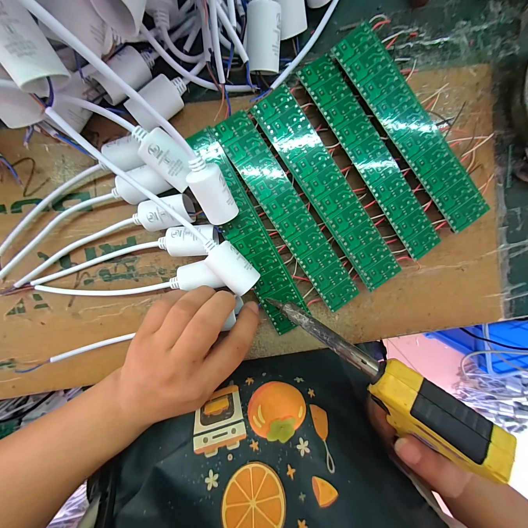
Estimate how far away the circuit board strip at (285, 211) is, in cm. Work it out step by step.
Endpoints: (227, 119), (345, 303)
Actual span ≈ 20.4 cm
Span in the image = √((345 - 227)² + (303 - 119)²) = 219 px
Focal length ≈ 240 px
Depth = focal length · actual span / span in the image = 240 · 20.4 / 219 = 22.4 cm
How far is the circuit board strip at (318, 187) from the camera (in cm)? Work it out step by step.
Endpoints: (266, 96), (387, 280)
Actual span ≈ 20.5 cm
Span in the image = √((387 - 266)² + (280 - 96)²) = 220 px
Depth = focal length · actual span / span in the image = 240 · 20.5 / 220 = 22.4 cm
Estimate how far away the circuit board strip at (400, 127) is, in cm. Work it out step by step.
Endpoints: (347, 34), (475, 220)
Actual span ≈ 21.4 cm
Span in the image = √((475 - 347)² + (220 - 34)²) = 226 px
Depth = focal length · actual span / span in the image = 240 · 21.4 / 226 = 22.7 cm
